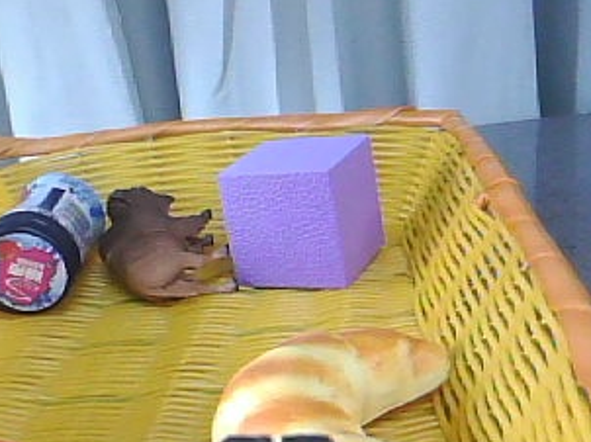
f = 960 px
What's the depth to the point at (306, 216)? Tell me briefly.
I'd estimate 0.451 m.
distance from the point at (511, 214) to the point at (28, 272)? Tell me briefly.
The distance is about 0.223 m.
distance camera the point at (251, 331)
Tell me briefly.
Maybe 0.431 m.
